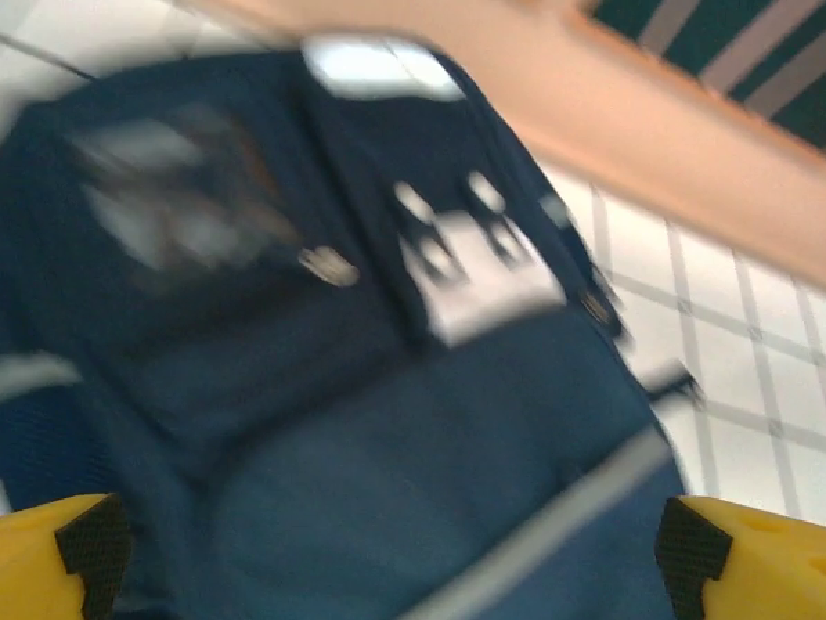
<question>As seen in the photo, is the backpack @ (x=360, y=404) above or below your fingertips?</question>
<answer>above</answer>
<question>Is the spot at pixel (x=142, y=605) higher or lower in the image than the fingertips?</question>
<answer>lower</answer>
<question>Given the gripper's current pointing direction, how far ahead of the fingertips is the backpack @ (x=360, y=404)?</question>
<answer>6 in</answer>
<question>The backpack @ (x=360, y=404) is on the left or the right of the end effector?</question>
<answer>left</answer>
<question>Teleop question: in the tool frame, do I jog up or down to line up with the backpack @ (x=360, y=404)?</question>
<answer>down</answer>
